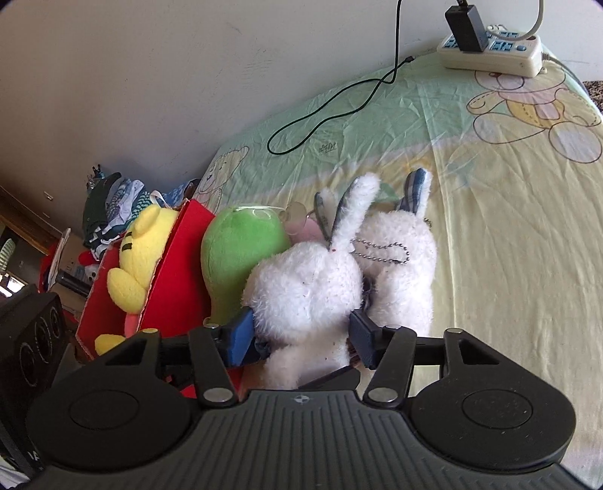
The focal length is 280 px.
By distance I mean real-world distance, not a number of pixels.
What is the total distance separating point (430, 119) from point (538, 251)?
21.5cm

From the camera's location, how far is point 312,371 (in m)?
0.125

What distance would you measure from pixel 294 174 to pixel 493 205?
28.3 centimetres

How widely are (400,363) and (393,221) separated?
12.3 cm

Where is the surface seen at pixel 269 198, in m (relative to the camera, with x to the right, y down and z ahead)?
(-0.052, -0.070, 0.419)

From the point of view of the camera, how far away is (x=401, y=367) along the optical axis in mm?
66

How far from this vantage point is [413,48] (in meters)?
0.385

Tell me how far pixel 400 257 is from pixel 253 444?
0.142 meters

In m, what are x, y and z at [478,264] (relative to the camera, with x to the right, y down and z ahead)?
(0.139, 0.016, 0.192)

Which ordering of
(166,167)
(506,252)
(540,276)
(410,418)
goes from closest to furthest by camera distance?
(410,418) < (540,276) < (506,252) < (166,167)

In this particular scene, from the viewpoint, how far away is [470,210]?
0.218 m

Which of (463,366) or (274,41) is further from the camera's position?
(274,41)

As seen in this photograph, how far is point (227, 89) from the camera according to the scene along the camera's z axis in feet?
1.802

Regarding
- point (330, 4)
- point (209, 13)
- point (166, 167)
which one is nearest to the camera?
point (330, 4)

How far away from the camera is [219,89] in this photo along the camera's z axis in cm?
55.2

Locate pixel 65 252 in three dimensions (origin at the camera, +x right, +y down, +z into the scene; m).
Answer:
(-1.172, 0.039, 1.013)

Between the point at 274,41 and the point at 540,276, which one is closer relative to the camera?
the point at 540,276

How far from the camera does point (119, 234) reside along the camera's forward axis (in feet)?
2.503

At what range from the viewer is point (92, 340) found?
34.0 cm

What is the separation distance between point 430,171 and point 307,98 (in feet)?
1.255

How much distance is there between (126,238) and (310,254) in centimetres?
18.5

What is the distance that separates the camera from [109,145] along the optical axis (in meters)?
0.767

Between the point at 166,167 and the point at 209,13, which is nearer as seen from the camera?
the point at 209,13
